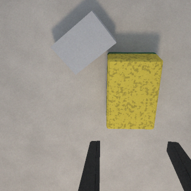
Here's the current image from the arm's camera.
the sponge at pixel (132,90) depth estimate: 20.8 centimeters
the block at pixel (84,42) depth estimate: 19.7 centimeters
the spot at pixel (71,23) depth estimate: 20.7 centimeters
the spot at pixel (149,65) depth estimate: 19.4 centimeters
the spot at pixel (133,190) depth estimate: 32.6 centimeters
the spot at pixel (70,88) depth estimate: 24.4 centimeters
